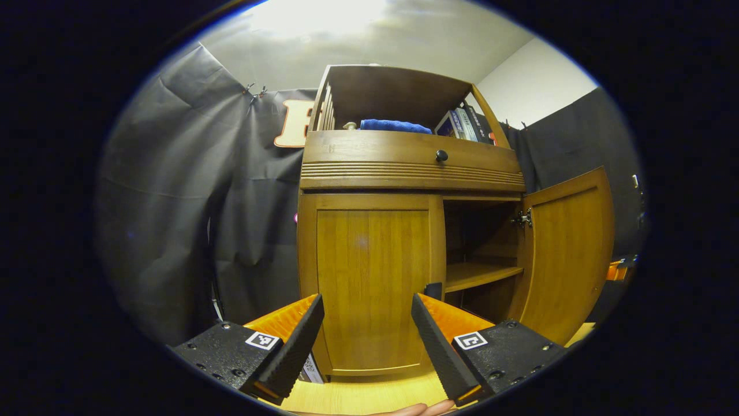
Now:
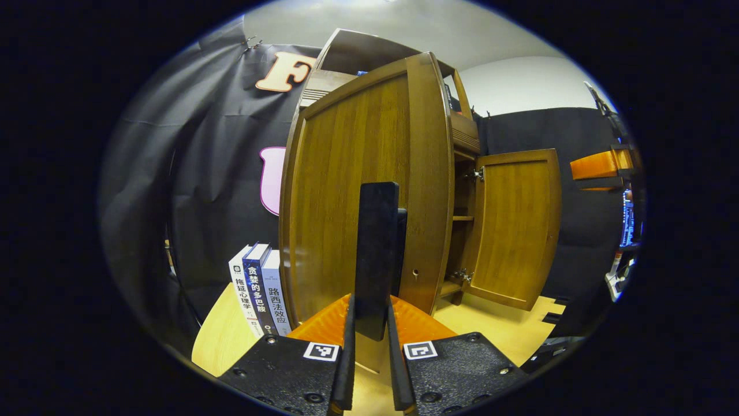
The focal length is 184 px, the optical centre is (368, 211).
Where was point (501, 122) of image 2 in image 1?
[539, 131]
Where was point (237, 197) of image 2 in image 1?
[278, 261]
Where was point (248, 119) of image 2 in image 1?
[276, 183]
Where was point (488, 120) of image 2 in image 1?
[525, 132]
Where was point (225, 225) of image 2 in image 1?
[269, 285]
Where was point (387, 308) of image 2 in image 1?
on the gripper
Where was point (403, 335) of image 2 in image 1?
on the gripper
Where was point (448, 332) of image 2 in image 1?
on the gripper
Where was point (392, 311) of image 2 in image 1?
on the gripper
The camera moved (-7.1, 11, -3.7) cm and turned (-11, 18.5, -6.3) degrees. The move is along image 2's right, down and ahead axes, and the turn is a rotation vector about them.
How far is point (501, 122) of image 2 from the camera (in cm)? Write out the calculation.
Same point in image 1: (539, 131)
Lens distortion: too large to triangulate
Depth ~ 102.8 cm
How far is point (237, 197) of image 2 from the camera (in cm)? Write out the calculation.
Same point in image 1: (278, 261)
Lens distortion: too large to triangulate
Depth ~ 53.4 cm
